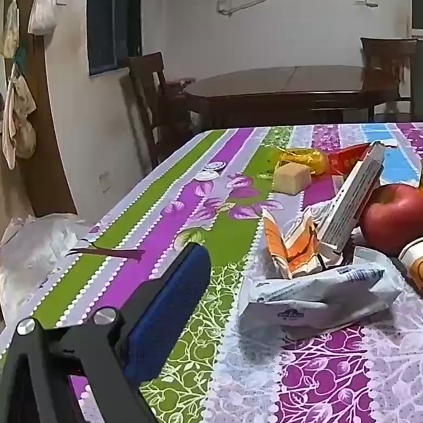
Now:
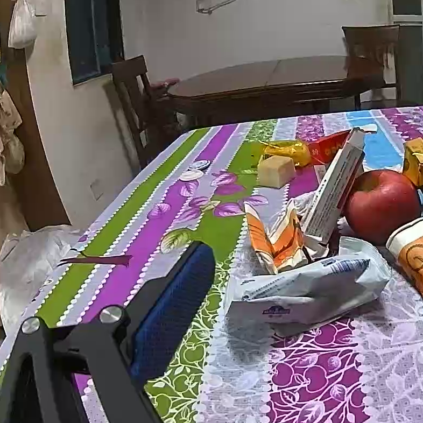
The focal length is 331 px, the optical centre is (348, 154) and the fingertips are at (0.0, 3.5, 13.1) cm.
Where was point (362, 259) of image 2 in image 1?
[376, 269]
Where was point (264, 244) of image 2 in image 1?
[279, 248]
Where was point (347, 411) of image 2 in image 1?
[354, 415]
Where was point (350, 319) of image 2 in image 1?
[360, 326]
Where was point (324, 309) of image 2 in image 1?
[337, 315]
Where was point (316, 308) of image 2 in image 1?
[329, 313]
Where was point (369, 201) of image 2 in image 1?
[385, 213]
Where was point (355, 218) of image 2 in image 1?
[370, 229]
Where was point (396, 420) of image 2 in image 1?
out of view
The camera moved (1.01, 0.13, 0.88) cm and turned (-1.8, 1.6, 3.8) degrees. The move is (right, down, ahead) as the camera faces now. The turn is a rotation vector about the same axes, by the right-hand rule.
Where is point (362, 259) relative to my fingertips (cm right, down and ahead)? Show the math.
Same point in image 1: (376, 269)
Lens distortion: too large to triangulate
Depth by eye ≈ 23.9 cm
Right of the camera ≈ 1.1 cm
Down from the camera ≈ 7.8 cm
From the fingertips = (right, down, depth) - fingertips = (1.1, 7.8, 23.9) - (0.0, 3.5, 13.1) = (1.1, 4.3, 10.8) cm
Between the fingers? no
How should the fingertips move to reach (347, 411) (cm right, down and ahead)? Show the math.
Same point in image 1: (354, 415)
Lens distortion: too large to triangulate
Depth by eye ≈ 15.8 cm
Right of the camera ≈ 0.0 cm
Down from the camera ≈ 15.8 cm
From the fingertips = (right, down, depth) - fingertips = (0.0, 15.8, 15.8) - (0.0, 3.5, 13.1) = (0.0, 12.3, 2.7) cm
Between the fingers? no
